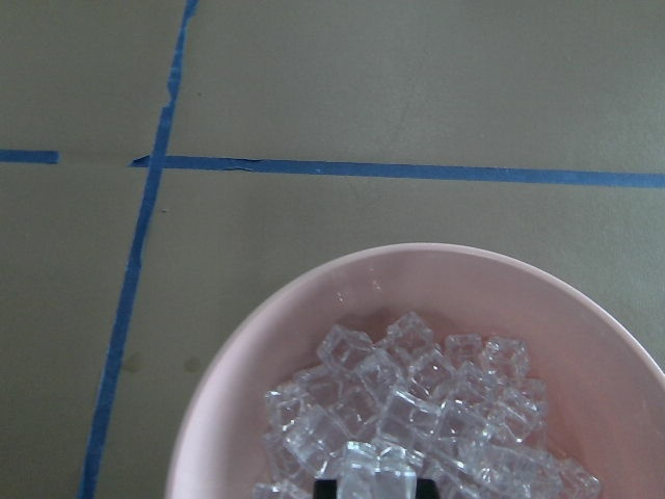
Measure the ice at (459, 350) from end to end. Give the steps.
True size ~ 1.8 cm
Opposite edges: (445, 351), (481, 349)
Size in pixels = sqrt((481 - 445)**2 + (351 - 349)**2) = 36 px
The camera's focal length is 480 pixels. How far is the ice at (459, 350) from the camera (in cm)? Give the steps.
Distance from the camera = focal length * true size / size in pixels = 480 * 1.8 / 36 = 24.0 cm
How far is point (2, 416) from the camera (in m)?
0.284
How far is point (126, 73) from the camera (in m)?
0.364
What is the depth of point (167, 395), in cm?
28.5
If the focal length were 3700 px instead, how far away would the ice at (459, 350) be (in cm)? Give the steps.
Distance from the camera = focal length * true size / size in pixels = 3700 * 1.8 / 36 = 185.0 cm
